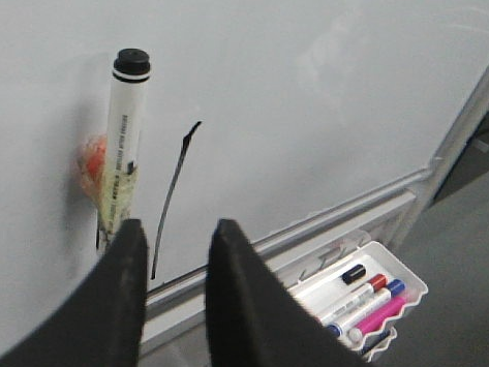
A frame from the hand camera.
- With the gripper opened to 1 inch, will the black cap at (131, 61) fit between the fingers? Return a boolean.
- true
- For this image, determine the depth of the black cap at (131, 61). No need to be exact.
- 8 inches
